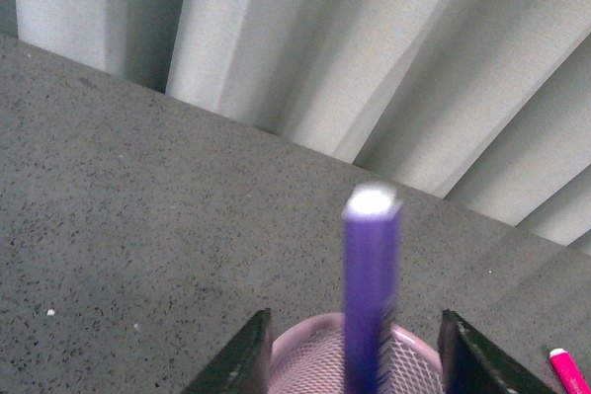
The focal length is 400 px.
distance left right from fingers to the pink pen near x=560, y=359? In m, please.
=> 0.209 m right
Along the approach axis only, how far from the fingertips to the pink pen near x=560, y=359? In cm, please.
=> 17.1 cm
